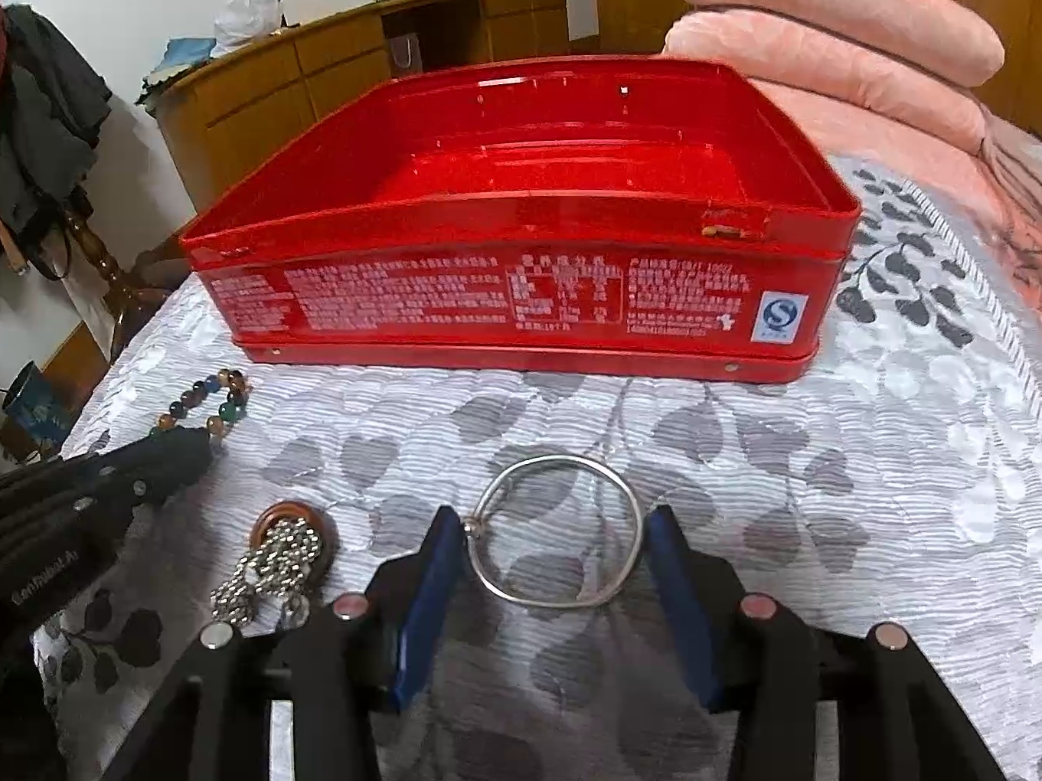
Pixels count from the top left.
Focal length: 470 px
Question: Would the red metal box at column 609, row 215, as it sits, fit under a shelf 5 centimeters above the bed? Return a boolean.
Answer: false

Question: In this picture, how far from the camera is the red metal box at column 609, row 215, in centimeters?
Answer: 11.3

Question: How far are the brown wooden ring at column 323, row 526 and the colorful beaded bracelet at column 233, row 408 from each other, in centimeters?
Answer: 8.1

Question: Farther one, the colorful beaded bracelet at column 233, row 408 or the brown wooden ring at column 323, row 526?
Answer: colorful beaded bracelet

